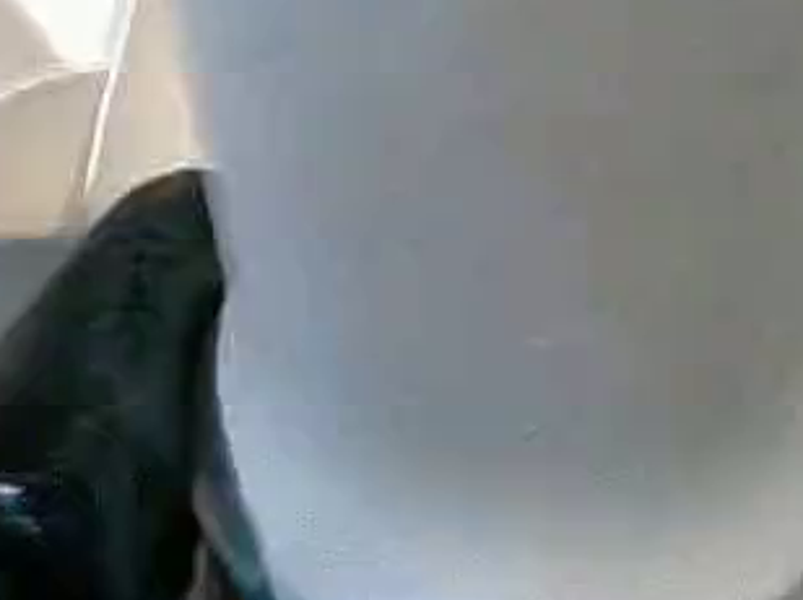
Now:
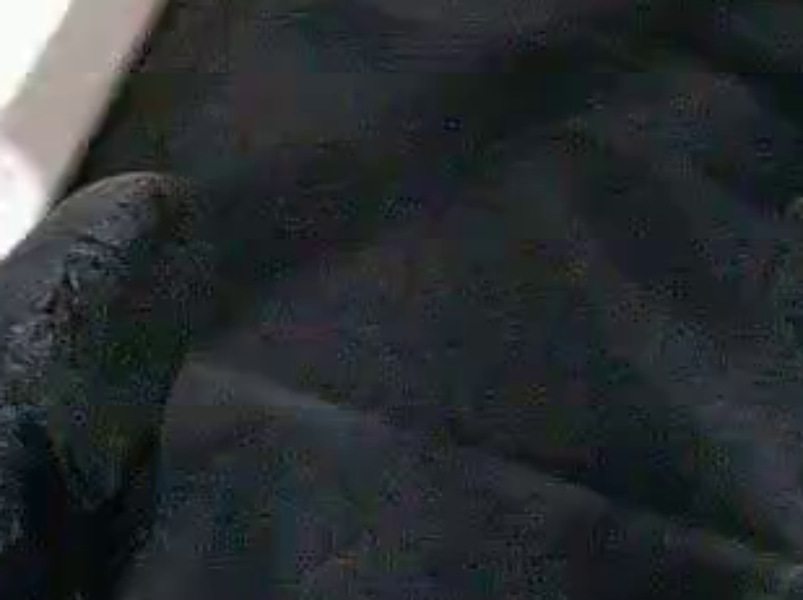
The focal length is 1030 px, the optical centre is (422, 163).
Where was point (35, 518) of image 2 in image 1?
on the gripper
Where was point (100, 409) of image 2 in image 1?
on the gripper
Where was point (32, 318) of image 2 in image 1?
on the gripper
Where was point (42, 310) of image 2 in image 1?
on the gripper
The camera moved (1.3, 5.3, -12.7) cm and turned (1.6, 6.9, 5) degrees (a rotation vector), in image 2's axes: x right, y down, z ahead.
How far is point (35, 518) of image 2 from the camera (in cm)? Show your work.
In image 1: it moves with the camera, so can't triangulate
Depth ≈ 7.0 cm
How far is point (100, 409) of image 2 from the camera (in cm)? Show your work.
In image 1: it moves with the camera, so can't triangulate
Depth ≈ 7.8 cm
